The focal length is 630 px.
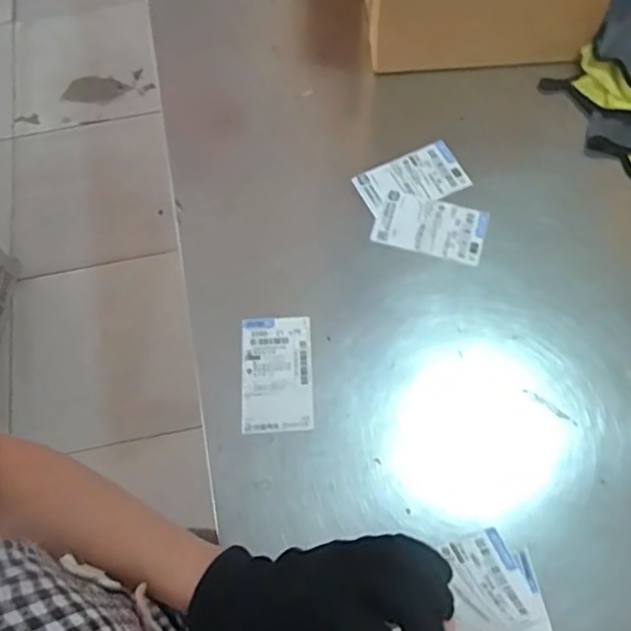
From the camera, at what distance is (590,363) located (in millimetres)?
695

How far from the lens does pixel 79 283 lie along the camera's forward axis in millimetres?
1605

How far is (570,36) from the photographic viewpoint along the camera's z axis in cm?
79.7

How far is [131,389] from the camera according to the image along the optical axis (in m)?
1.48

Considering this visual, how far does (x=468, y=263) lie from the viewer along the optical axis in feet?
2.44

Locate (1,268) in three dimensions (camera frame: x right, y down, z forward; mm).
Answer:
(-778, -116, 1555)

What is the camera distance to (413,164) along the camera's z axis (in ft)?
2.59

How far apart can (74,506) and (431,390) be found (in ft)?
1.32

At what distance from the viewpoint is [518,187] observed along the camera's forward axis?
785 mm

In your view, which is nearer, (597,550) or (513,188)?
(597,550)

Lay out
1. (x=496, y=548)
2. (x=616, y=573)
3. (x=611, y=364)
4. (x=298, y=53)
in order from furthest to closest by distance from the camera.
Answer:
(x=298, y=53) → (x=611, y=364) → (x=616, y=573) → (x=496, y=548)

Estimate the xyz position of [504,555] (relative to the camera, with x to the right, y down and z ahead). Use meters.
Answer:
(0.152, 0.193, 0.505)

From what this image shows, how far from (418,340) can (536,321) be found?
13.7cm

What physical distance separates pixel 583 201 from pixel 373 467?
426mm

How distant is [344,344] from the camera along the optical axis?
2.316ft

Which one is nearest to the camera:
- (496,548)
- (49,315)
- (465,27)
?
(496,548)

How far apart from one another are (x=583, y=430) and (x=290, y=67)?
605 mm

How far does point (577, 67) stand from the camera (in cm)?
83.8

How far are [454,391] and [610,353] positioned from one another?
18.2 cm

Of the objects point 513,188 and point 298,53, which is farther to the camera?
point 298,53

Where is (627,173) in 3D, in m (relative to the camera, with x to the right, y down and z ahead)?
(0.390, -0.178, 0.785)

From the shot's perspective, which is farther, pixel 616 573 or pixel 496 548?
pixel 616 573

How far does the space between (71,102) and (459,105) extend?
1400mm
